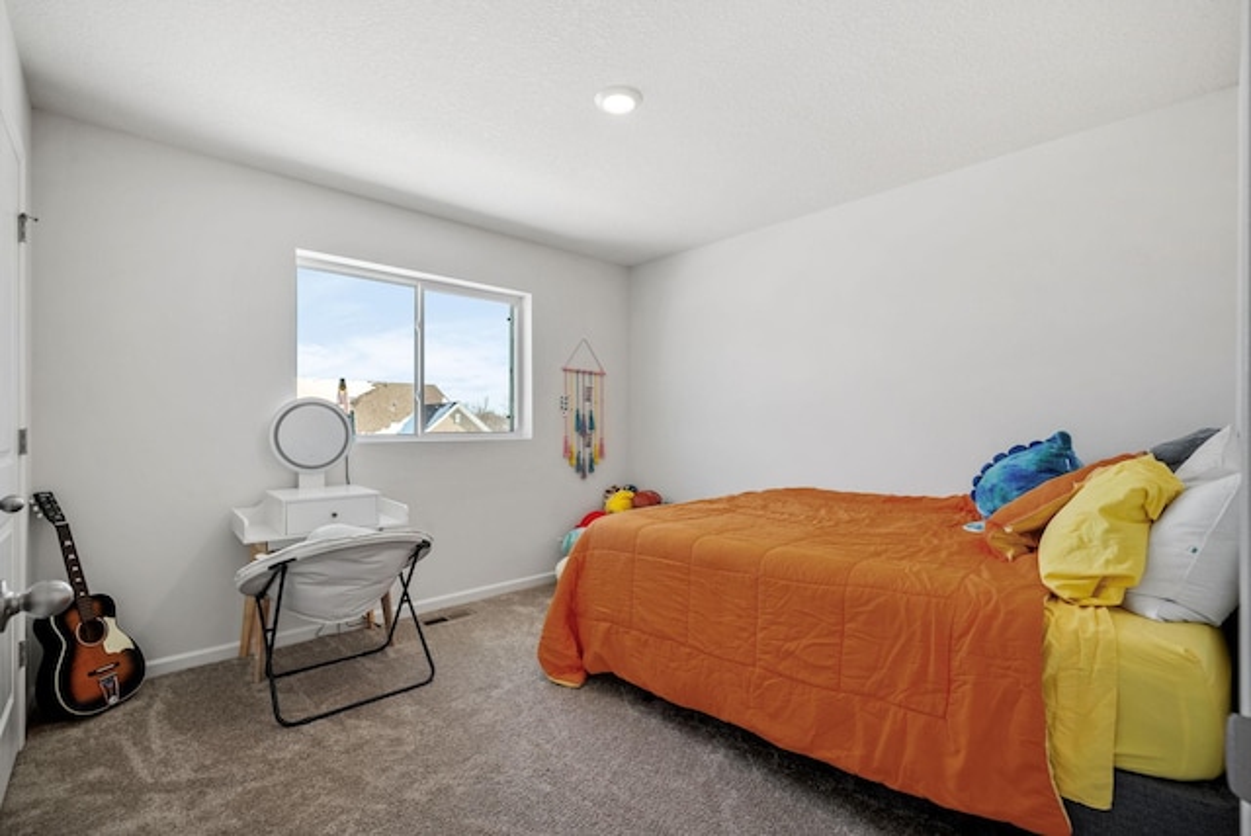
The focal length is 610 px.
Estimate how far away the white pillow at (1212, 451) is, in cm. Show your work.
Edge pixels: (1175, 471), (1239, 452)
Real size ≈ 18.4 cm
Size in the image = √((1239 − 1175)² + (471 − 452)²) = 67 px
Distance from the camera = focal length × real size / size in the image = 610 × 18.4 / 67 = 167.5 cm
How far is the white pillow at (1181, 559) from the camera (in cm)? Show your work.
Edge pixels: (1214, 479), (1214, 626)
Real size ≈ 34.9 cm
Size in the image = 626 − 479 = 147 px
Distance from the camera = focal length × real size / size in the image = 610 × 34.9 / 147 = 144.8 cm
